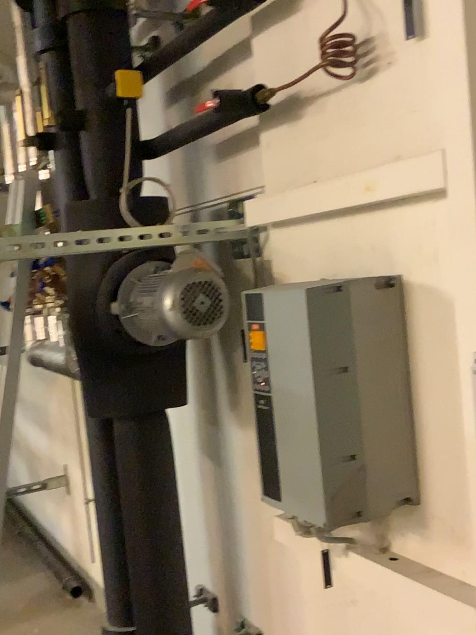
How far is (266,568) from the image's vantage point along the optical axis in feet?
6.75

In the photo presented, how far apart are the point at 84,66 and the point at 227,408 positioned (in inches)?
39.2

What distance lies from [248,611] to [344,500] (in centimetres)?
107

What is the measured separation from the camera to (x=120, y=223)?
6.04 feet

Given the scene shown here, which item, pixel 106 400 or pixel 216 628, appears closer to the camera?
pixel 106 400

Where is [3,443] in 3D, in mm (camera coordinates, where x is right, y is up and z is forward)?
(-1064, -571, 3389)

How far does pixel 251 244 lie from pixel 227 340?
0.30 metres

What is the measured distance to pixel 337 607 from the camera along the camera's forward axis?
5.41ft

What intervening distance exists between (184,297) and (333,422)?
45 centimetres

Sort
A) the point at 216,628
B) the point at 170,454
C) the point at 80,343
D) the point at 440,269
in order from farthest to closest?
the point at 170,454, the point at 216,628, the point at 80,343, the point at 440,269

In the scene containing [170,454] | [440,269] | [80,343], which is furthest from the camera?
[170,454]

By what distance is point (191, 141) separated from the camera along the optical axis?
1839mm

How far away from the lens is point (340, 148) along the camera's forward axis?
1.46 m

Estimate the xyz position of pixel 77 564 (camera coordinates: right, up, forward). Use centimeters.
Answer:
(-82, -127, 383)

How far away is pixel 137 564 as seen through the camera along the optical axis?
200cm

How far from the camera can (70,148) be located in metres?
2.11

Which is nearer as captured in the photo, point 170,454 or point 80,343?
point 80,343

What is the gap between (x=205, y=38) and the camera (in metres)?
1.76

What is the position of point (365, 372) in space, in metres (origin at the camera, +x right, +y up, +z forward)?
(0.22, -0.09, 1.28)

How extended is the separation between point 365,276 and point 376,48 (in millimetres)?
399

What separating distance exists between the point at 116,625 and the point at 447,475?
51.4 inches

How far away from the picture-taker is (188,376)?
2.30m
